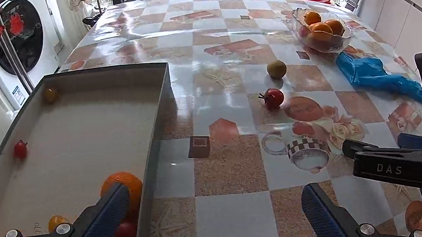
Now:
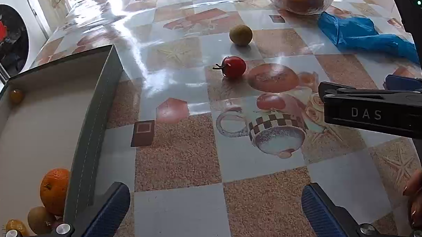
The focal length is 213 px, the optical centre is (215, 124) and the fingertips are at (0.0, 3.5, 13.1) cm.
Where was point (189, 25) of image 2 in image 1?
[228, 53]
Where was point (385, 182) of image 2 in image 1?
[387, 195]
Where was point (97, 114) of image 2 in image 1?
[158, 126]
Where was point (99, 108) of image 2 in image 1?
[159, 121]
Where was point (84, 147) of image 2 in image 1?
[151, 156]
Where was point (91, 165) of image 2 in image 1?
[153, 172]
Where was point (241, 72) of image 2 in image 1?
[280, 102]
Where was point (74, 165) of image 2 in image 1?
[146, 171]
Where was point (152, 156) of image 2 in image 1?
[210, 166]
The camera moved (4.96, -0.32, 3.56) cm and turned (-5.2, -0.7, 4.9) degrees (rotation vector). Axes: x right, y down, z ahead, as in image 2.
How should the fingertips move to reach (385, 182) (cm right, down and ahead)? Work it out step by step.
In image 1: (387, 195)
Lens distortion: too large to triangulate
Depth ~ 13.2 cm
Right of the camera ~ 14.3 cm
Down from the camera ~ 4.9 cm
Offset = (right, down, depth) - fingertips = (14.3, 4.9, 13.2) - (0.0, 3.5, 13.1) = (14.3, 1.4, 0.1) cm
Is that point where the fingertips would close? no
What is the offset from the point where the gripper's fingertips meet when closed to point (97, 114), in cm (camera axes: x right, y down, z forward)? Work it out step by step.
In image 1: (158, 126)
Lens distortion: too large to triangulate
Depth ~ 16.2 cm
Right of the camera ~ -10.1 cm
Down from the camera ~ -0.9 cm
Offset = (right, down, depth) - fingertips = (-10.1, -0.9, 16.2) - (0.0, 3.5, 13.1) = (-10.1, -4.4, 3.1) cm
Is that point where the fingertips would close? no
